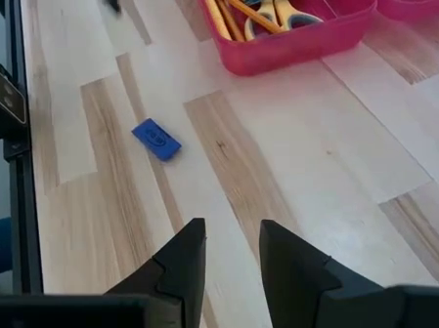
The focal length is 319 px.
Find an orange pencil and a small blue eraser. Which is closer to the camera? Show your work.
Orange pencil: at (229, 20), depth ≈ 30.8 cm
Small blue eraser: at (157, 138), depth ≈ 26.1 cm
Compare the depths: 26.1 < 30.8
Closer: small blue eraser
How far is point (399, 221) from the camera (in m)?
0.201
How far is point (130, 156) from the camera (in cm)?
26.6
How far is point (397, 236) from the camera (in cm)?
19.6
